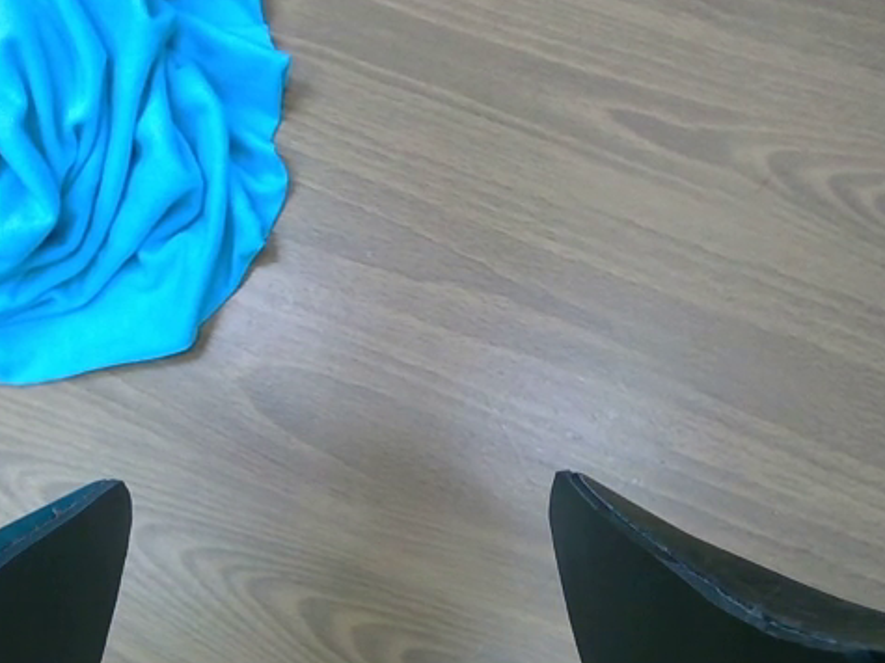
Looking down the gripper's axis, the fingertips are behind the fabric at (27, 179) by 0.131 m.
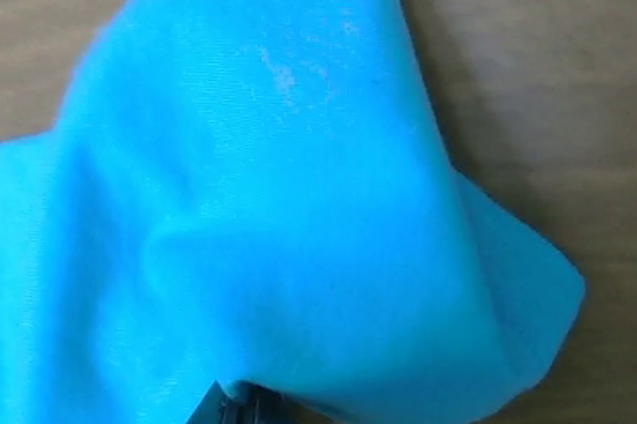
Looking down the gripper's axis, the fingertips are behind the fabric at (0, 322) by 0.049 m.
